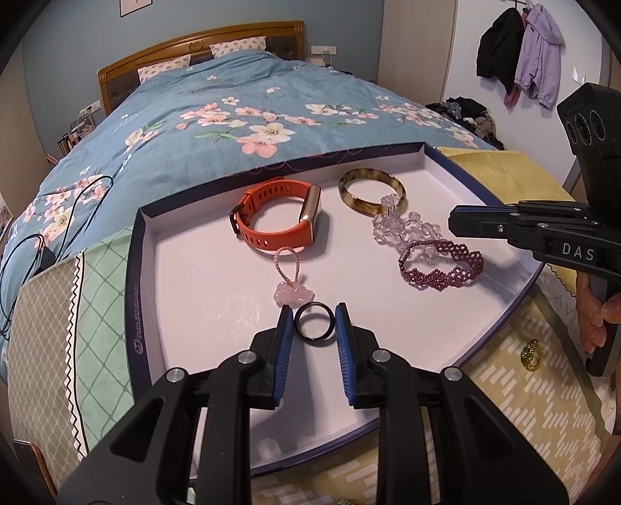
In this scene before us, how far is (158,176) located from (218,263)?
11.29 inches

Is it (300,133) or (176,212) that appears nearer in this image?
(176,212)

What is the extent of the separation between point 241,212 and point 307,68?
5.203 feet

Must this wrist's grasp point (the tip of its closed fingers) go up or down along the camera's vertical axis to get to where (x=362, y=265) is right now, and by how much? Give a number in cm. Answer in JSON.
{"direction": "up", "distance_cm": 2.5}

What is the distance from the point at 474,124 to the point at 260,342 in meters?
1.725

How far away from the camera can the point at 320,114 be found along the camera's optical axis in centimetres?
64.8

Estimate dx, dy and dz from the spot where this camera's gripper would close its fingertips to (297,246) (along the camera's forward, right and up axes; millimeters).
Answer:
(30, -10, 37)

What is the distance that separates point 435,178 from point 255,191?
7.82 inches

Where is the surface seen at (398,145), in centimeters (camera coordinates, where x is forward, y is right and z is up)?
(22.7, 9.1, 11.2)

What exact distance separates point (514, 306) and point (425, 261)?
7.6 cm

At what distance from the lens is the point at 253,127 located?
0.448 meters

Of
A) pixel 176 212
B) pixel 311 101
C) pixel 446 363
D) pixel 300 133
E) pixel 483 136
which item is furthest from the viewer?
pixel 483 136

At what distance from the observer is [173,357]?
113 mm

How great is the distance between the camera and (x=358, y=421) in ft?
0.318

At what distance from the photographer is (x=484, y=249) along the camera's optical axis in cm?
17.3

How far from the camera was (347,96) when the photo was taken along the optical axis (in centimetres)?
79.5

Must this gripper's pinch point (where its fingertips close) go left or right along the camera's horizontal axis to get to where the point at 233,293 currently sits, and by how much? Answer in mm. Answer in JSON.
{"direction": "left", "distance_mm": 50}

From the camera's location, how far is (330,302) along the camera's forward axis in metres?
0.142

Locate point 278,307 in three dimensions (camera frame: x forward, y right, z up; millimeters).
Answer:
(138, -20, -34)

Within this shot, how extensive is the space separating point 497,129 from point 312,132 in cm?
157.6

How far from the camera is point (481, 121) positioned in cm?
112.9

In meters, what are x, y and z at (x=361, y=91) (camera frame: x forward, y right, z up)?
(0.864, 0.212, 0.696)

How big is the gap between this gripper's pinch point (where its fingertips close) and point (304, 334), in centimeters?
1.3

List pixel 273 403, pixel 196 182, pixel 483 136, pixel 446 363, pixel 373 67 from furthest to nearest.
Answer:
1. pixel 373 67
2. pixel 483 136
3. pixel 196 182
4. pixel 446 363
5. pixel 273 403

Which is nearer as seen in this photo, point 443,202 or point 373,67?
point 443,202

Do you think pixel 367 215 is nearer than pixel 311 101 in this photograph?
Yes

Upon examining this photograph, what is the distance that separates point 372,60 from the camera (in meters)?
1.884
